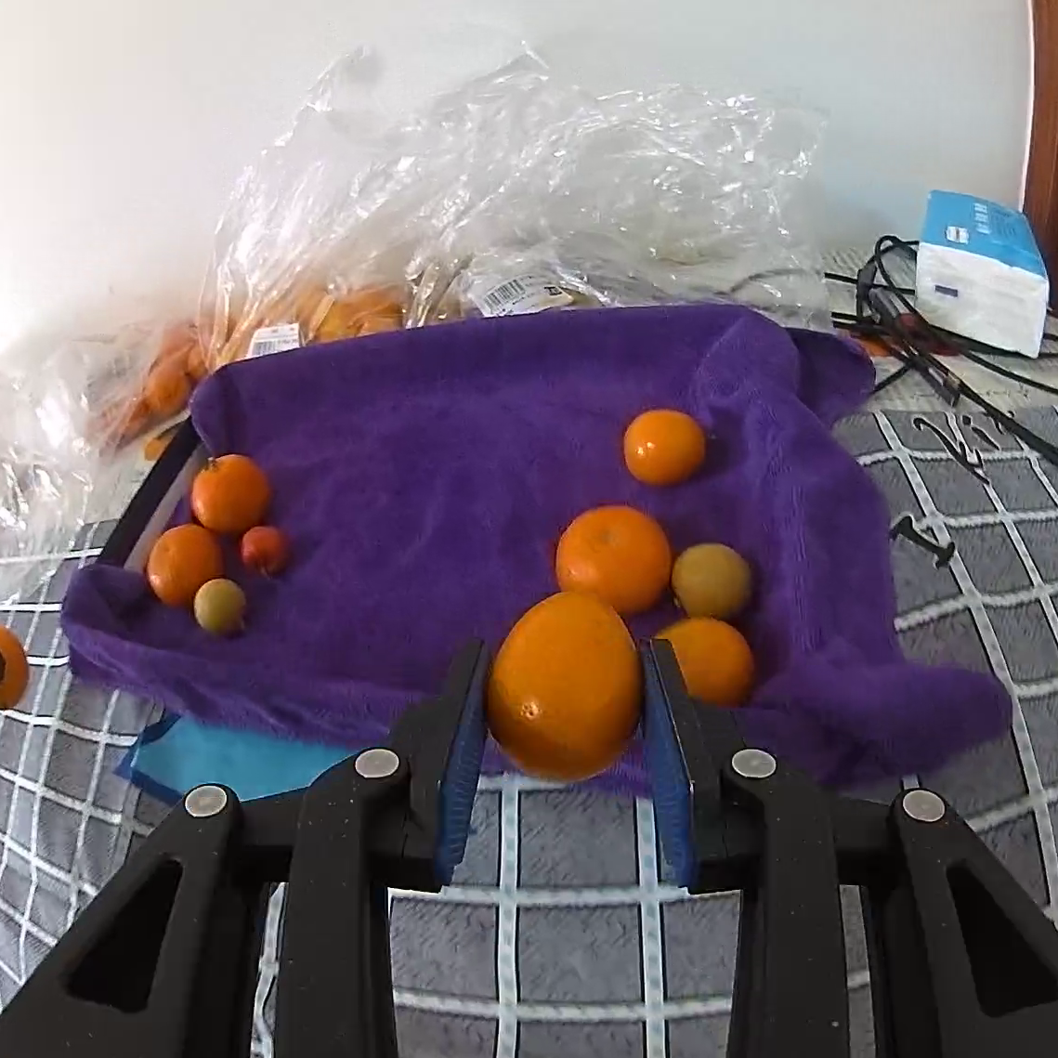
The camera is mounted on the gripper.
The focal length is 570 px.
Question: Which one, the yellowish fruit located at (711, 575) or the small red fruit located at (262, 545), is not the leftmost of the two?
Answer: The yellowish fruit

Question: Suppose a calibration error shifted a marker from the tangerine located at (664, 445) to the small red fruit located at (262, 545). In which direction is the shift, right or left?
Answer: Left

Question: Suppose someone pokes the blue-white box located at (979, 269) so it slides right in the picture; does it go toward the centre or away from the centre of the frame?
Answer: Away from the centre

